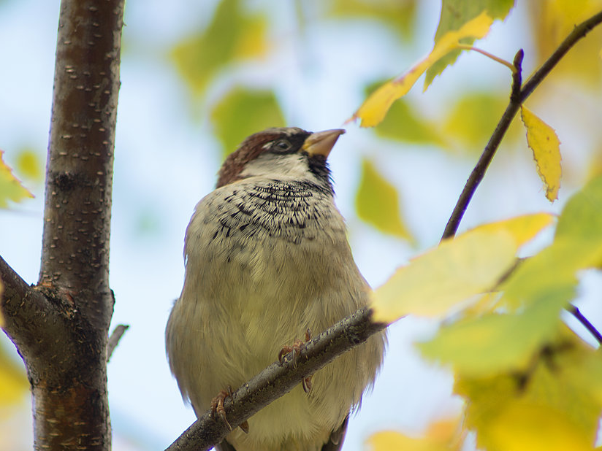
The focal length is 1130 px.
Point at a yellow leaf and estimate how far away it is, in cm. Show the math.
Pixel: (454, 269)
Opposite edges: (375, 316), (551, 217)
Span in the image = sqrt((551 - 375)**2 + (316 - 217)**2) = 202 px
Actual span ~ 5.0 cm
Distance = focal length * actual span / span in the image = 1130 * 5.0 / 202 = 28.0 cm
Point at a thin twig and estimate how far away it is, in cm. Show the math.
Pixel: (486, 151)
Opposite edges: (448, 238), (522, 51)
Span in the image = sqrt((522 - 448)**2 + (238 - 51)**2) = 201 px
Actual span ~ 6.5 cm
Distance = focal length * actual span / span in the image = 1130 * 6.5 / 201 = 36.5 cm
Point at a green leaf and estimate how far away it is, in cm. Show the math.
Pixel: (497, 338)
Opposite edges: (426, 357), (574, 293)
Span in the image = sqrt((574 - 426)**2 + (357 - 293)**2) = 161 px
Actual span ~ 3.7 cm
Distance = focal length * actual span / span in the image = 1130 * 3.7 / 161 = 26.0 cm
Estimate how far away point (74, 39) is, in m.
0.492
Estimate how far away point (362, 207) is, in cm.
54.1
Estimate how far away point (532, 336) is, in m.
0.251
